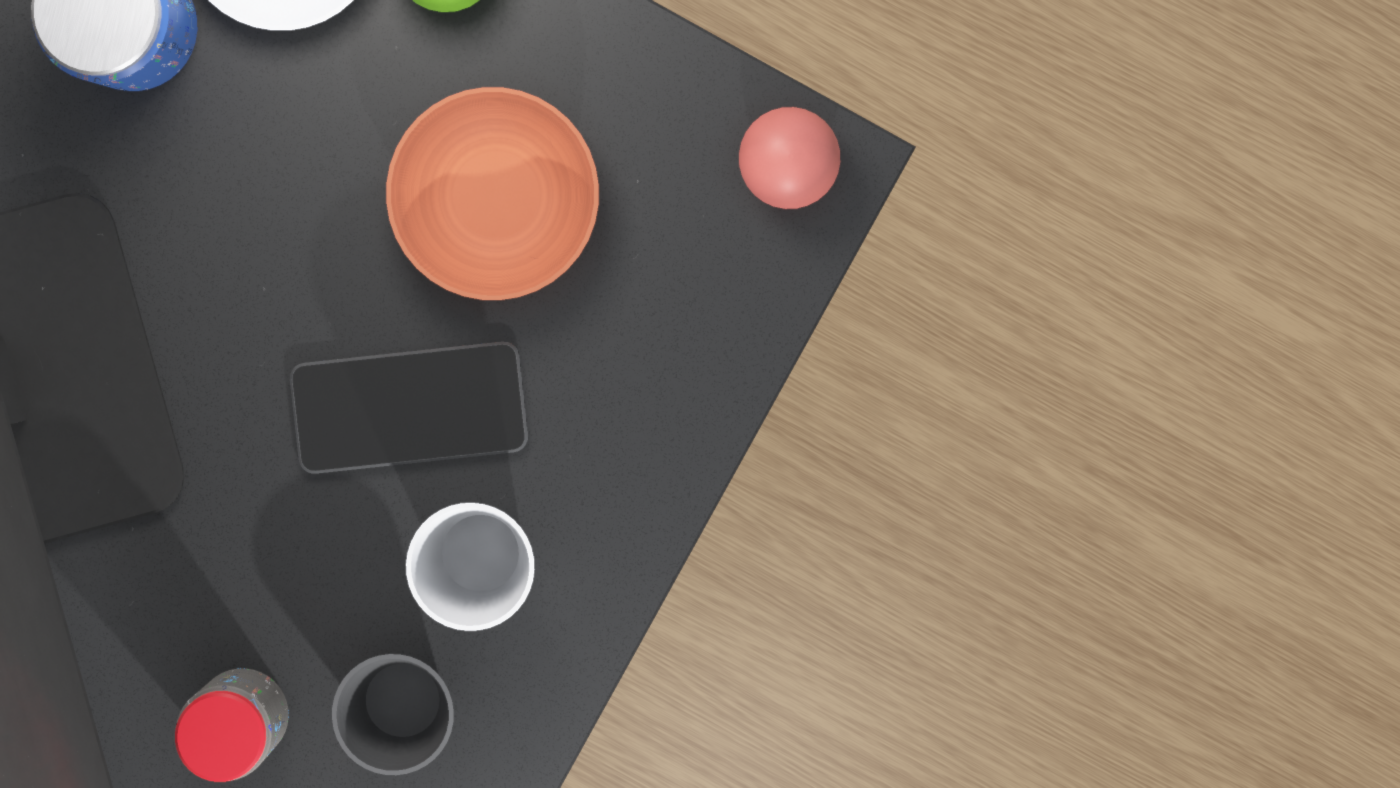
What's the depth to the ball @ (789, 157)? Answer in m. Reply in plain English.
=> Seen from the camera, the ball @ (789, 157) lies at a depth of 2.20 metres.
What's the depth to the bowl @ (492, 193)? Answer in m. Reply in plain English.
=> Seen from the camera, the bowl @ (492, 193) lies at a depth of 2.26 metres.
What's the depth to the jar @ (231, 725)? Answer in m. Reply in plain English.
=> Seen from the camera, the jar @ (231, 725) lies at a depth of 2.16 metres.
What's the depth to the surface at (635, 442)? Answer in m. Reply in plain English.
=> Seen from the camera, the surface at (635, 442) lies at a depth of 2.27 metres.
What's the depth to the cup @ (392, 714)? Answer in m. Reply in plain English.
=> Seen from the camera, the cup @ (392, 714) lies at a depth of 2.27 metres.
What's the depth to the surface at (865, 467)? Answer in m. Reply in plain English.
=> Seen from the camera, the surface at (865, 467) lies at a depth of 3.22 metres.
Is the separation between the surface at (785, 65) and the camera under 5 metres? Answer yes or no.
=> yes
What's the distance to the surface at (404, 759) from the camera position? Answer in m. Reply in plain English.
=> The range from the camera to the surface at (404, 759) is 2.22 metres.
